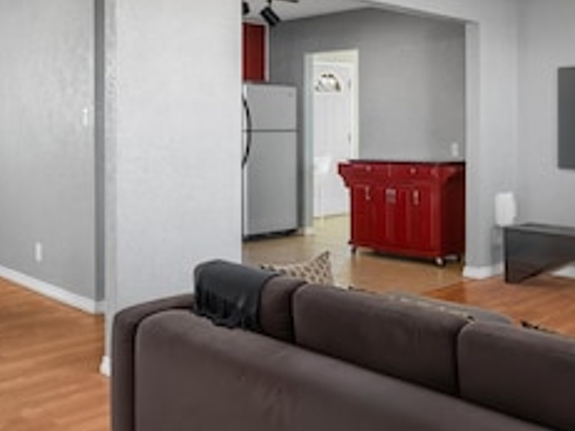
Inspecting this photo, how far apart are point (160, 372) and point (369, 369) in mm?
780

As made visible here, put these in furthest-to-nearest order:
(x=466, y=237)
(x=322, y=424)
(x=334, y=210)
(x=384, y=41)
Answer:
(x=334, y=210) > (x=384, y=41) > (x=466, y=237) > (x=322, y=424)

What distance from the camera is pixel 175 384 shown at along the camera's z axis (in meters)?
2.25

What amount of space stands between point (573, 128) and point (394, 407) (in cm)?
494

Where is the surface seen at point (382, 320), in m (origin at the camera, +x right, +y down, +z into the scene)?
(0.24, 0.25, 1.82)

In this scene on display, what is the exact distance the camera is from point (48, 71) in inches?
211

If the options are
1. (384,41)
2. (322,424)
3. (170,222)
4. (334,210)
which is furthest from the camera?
(334,210)

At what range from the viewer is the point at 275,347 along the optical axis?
200cm

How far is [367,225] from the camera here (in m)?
7.11

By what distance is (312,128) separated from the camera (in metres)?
8.55

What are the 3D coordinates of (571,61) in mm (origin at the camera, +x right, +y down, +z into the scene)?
(2439, -1331, 5839)

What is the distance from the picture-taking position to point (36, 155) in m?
5.61

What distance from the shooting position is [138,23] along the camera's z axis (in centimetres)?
365

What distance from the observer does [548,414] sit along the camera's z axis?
1.49m

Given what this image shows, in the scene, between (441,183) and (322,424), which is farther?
(441,183)

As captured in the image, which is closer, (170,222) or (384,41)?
(170,222)

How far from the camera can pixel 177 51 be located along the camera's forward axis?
3.83m

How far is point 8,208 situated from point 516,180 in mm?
4397

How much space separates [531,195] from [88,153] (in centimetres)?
382

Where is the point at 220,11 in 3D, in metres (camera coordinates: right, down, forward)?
(-0.38, -1.19, 3.99)

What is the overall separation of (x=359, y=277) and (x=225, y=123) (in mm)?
2500

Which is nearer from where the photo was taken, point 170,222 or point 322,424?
point 322,424

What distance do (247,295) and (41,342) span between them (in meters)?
2.66
